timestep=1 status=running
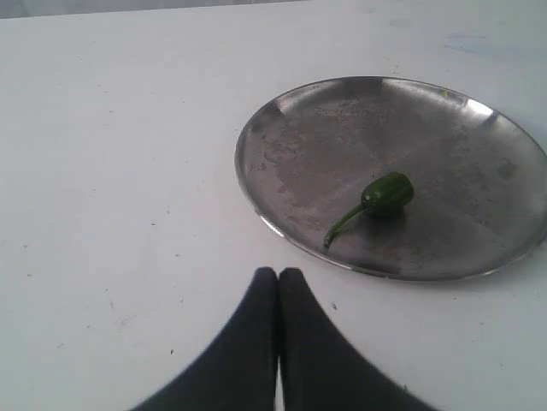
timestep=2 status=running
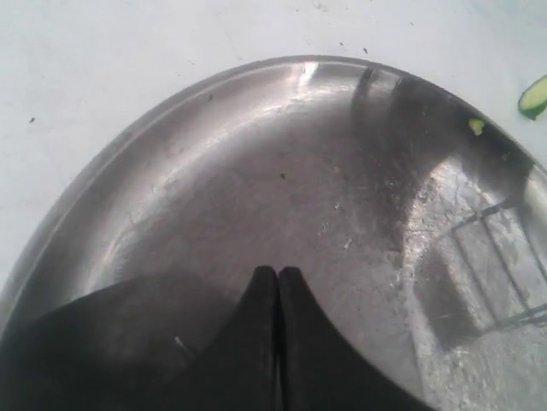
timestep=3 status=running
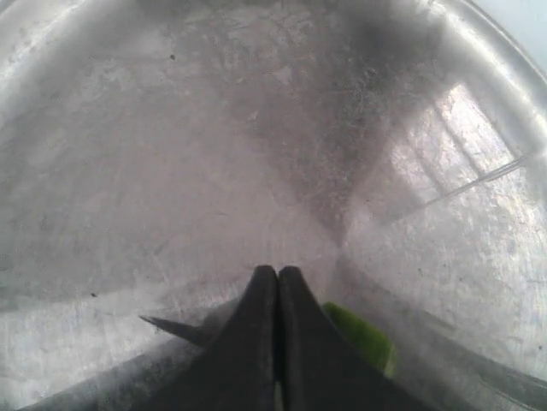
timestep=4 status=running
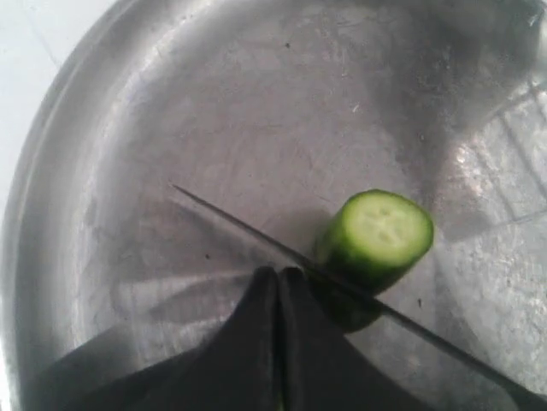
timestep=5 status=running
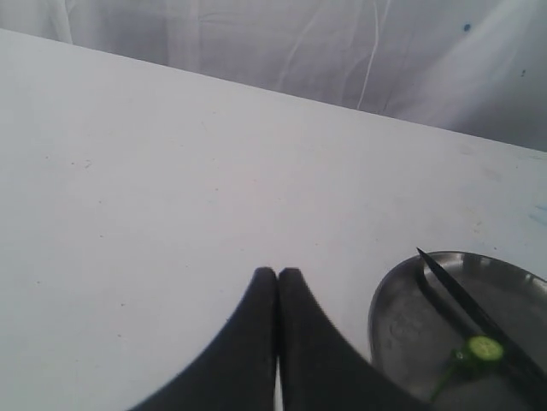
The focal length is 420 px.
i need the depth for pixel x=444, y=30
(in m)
0.696 m

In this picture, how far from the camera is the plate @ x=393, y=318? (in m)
0.388 m

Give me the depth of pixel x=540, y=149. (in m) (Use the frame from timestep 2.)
0.234 m

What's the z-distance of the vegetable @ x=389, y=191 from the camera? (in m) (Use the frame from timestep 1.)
0.307 m

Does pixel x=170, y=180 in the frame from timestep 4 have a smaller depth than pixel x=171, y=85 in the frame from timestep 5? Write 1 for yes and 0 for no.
1

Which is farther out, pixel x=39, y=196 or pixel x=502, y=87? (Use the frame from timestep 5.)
pixel x=502, y=87

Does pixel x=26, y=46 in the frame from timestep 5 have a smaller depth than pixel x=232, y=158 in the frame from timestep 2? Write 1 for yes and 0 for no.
0

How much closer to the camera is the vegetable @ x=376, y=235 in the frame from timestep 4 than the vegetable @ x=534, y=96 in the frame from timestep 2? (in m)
0.110 m

